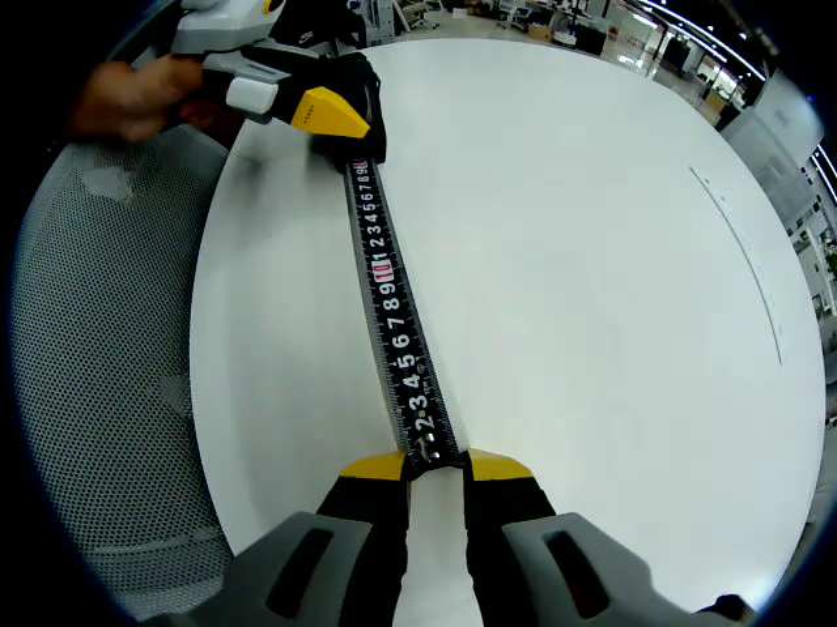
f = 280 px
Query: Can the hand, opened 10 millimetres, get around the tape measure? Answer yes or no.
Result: no
